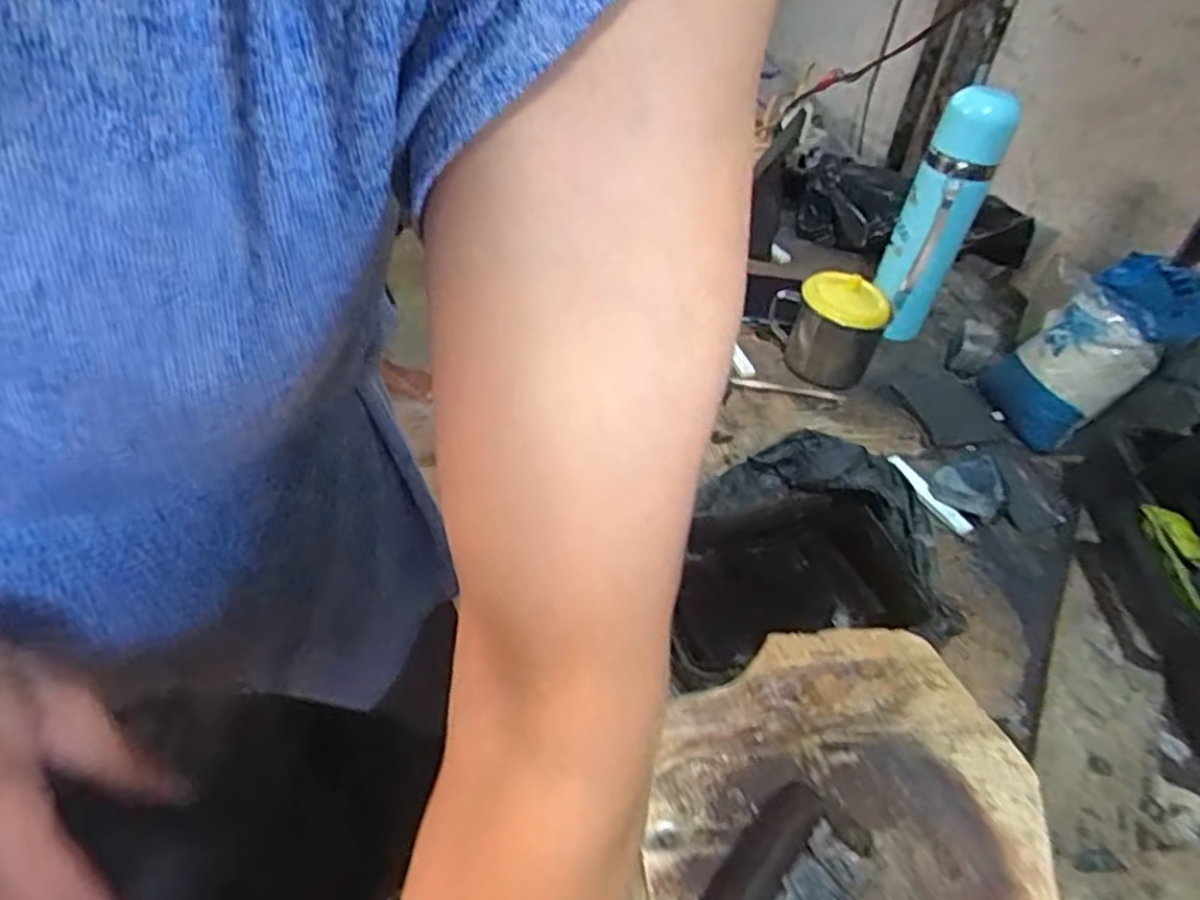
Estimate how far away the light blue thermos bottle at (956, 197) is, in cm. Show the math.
Endpoints: (1000, 88), (886, 339)
True size: about 25.7 cm
Size in pixels = sqrt((1000 - 886)^2 + (339 - 88)^2) = 276 px
Focal length: about 740 px
Depth = focal length * true size / size in pixels = 740 * 25.7 / 276 = 68.9 cm
